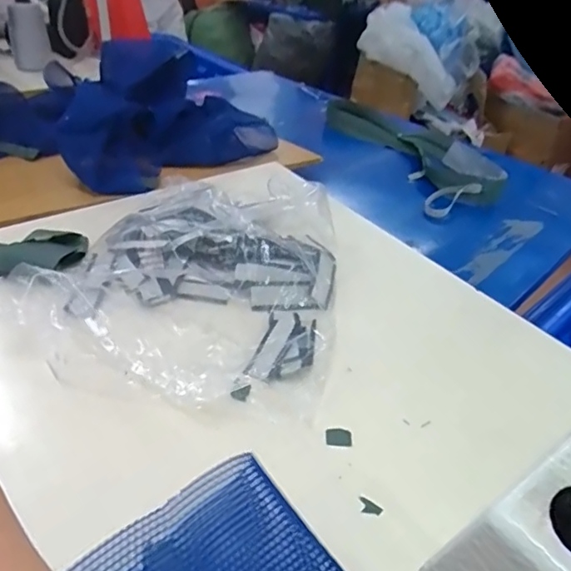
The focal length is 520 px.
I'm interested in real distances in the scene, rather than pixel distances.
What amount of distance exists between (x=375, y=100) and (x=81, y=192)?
178.2 centimetres

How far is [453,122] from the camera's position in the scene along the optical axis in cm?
205.8

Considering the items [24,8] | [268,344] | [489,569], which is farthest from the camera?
[24,8]

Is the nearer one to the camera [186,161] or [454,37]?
[186,161]

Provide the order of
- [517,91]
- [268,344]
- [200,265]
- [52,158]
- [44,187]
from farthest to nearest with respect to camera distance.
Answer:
[517,91], [52,158], [44,187], [200,265], [268,344]

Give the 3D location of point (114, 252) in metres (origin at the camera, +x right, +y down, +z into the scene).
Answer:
(-0.164, -0.031, 0.501)

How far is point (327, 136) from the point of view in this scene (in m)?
1.076

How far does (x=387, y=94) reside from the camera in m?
2.090

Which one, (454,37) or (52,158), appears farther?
(454,37)

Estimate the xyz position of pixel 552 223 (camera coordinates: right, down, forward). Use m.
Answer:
(0.415, -0.096, 0.814)

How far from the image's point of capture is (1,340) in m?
0.414

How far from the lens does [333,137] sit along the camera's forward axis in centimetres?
106.9

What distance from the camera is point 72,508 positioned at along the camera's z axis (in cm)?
33.9

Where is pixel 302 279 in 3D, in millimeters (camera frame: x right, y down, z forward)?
(15, -6, 473)

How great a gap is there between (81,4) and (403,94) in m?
1.326

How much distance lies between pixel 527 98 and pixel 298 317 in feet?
6.436

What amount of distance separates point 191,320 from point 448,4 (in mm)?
2109

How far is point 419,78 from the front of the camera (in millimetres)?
1887

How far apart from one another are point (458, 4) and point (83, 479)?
2286 millimetres

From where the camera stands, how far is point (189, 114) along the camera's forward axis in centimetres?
76.6

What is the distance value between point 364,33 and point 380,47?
170 millimetres

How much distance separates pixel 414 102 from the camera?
6.307 feet

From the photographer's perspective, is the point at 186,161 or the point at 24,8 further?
the point at 24,8
